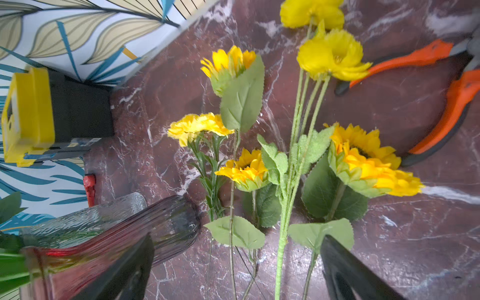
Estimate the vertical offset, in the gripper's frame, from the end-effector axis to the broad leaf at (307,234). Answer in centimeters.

Down 9.0 cm.

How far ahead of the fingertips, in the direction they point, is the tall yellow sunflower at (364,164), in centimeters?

6.0 cm.

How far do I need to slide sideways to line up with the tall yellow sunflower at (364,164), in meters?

Right 0.107 m.

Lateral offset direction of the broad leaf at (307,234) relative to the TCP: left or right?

Right.

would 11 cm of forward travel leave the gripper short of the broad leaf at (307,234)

No.

